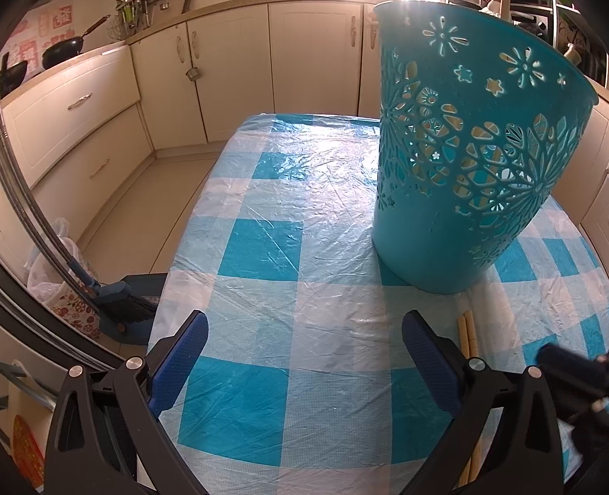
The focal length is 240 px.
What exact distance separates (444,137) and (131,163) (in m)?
1.351

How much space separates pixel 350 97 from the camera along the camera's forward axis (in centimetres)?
86.6

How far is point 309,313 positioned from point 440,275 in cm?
8.4

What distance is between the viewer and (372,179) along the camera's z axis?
229 millimetres

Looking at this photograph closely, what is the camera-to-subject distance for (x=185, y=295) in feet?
0.473

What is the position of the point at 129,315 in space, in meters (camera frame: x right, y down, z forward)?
(-0.387, 0.152, 0.416)

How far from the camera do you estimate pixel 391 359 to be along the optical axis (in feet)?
0.389

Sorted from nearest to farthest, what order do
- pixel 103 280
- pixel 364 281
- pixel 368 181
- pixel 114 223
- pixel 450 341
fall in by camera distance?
pixel 450 341, pixel 364 281, pixel 368 181, pixel 103 280, pixel 114 223

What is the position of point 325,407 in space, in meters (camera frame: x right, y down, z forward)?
(0.010, 0.081, 0.103)

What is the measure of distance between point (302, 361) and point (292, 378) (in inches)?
0.44

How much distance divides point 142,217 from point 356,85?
1056 millimetres

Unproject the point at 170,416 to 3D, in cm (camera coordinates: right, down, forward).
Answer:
(-7.3, 9.2, 9.2)

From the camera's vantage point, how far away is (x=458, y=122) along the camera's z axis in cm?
6.8

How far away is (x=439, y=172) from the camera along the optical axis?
0.089 metres

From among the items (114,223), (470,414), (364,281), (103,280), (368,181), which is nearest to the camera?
(470,414)

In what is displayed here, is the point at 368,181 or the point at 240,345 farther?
the point at 368,181

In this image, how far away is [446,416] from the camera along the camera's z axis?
9.1cm

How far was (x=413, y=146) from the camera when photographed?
0.308 ft

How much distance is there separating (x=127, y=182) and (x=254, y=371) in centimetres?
128.9

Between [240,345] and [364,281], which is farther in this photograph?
[364,281]

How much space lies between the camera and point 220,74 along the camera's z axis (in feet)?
2.642

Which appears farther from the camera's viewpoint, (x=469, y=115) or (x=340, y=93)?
(x=340, y=93)

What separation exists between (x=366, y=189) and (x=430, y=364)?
0.567 feet
